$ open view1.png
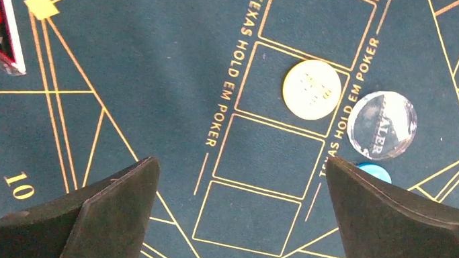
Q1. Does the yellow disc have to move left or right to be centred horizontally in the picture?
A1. left

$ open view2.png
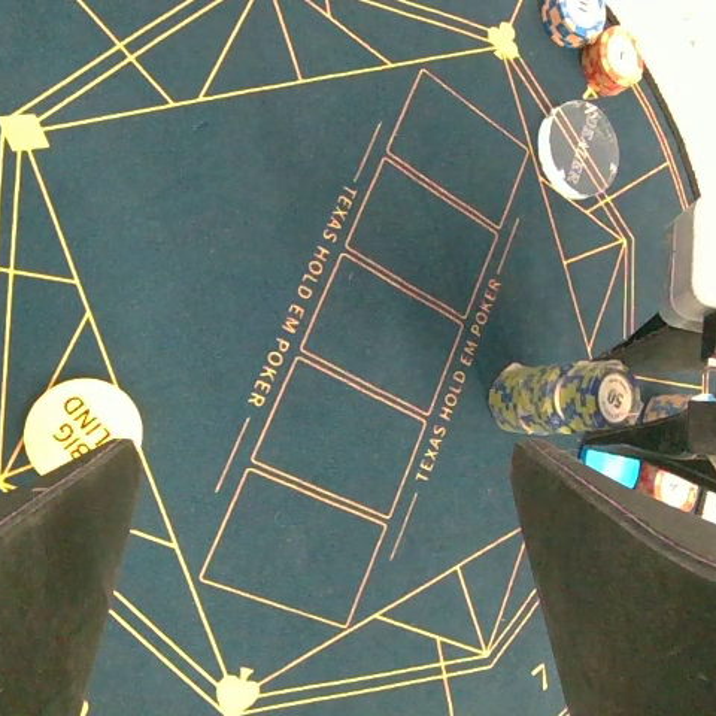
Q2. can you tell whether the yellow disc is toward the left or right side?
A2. left

